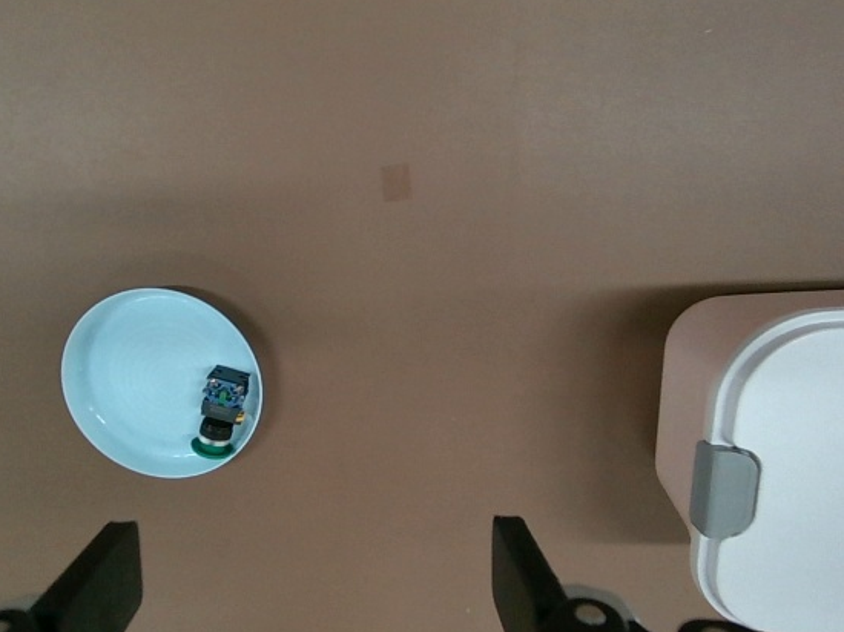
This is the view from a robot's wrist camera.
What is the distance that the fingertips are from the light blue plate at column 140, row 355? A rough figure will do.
Around 17 inches, I'd say.
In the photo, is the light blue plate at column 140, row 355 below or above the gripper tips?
The light blue plate at column 140, row 355 appears above the gripper tips in the photo.
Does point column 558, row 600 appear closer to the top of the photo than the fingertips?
No.
